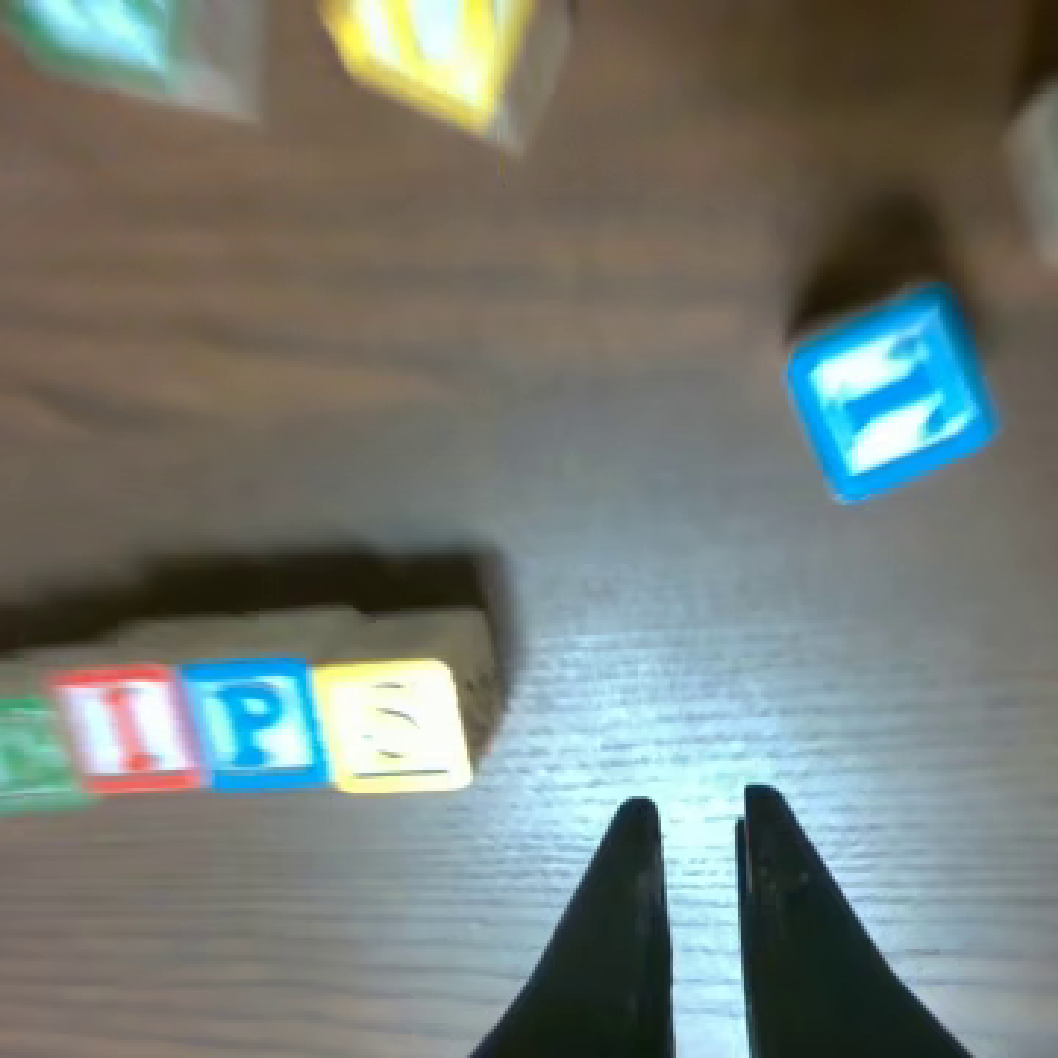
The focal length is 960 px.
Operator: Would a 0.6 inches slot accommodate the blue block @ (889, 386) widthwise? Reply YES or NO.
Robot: NO
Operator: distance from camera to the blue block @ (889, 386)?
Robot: 7 inches
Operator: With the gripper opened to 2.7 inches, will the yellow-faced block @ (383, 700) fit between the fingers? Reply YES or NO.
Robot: YES
